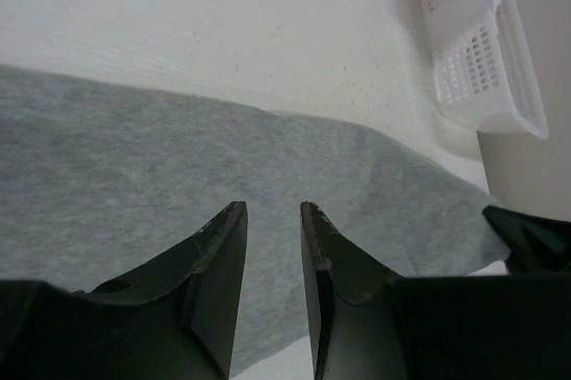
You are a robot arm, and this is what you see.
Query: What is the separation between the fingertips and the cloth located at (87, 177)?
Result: Around 0.121 metres to the cloth located at (87, 177).
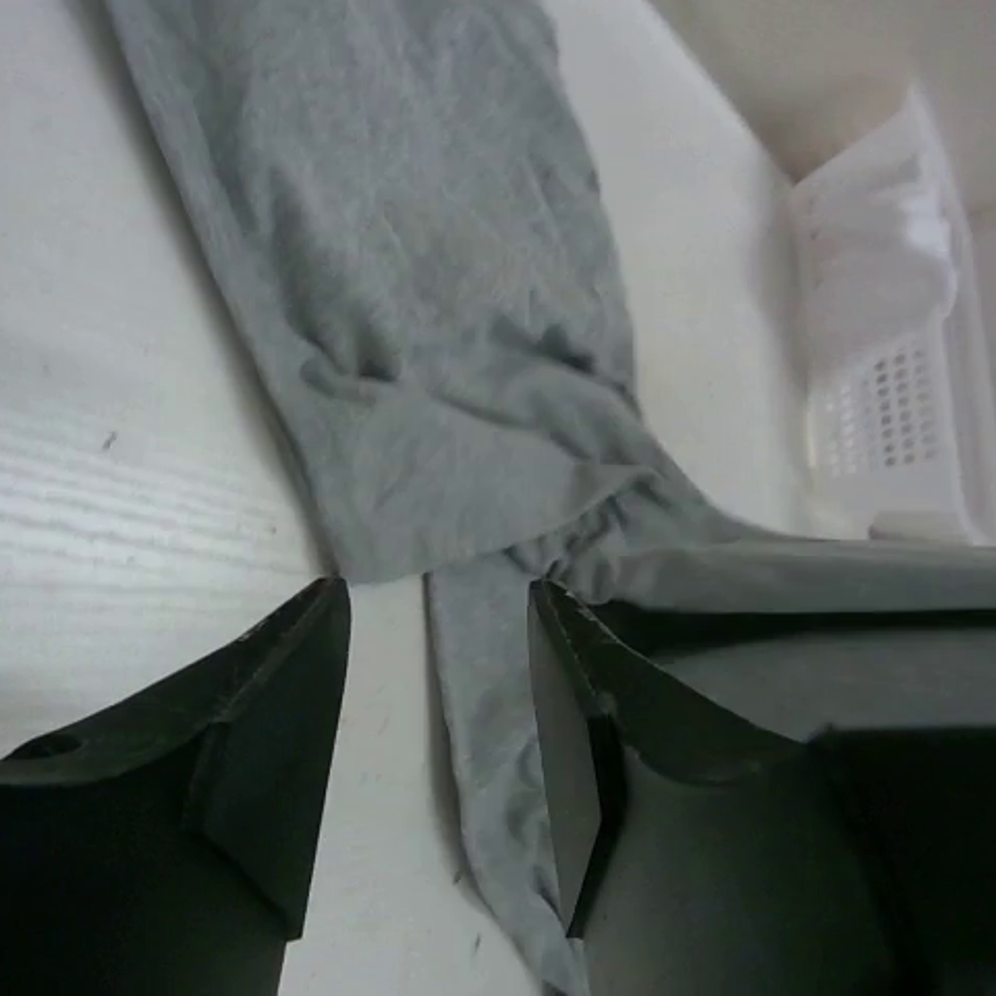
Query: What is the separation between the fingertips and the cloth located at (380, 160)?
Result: Around 0.209 metres to the cloth located at (380, 160).
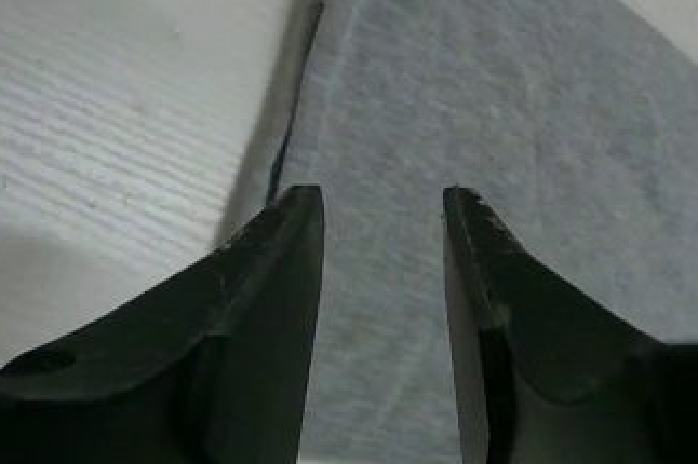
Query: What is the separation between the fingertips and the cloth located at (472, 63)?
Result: Around 0.131 metres to the cloth located at (472, 63).
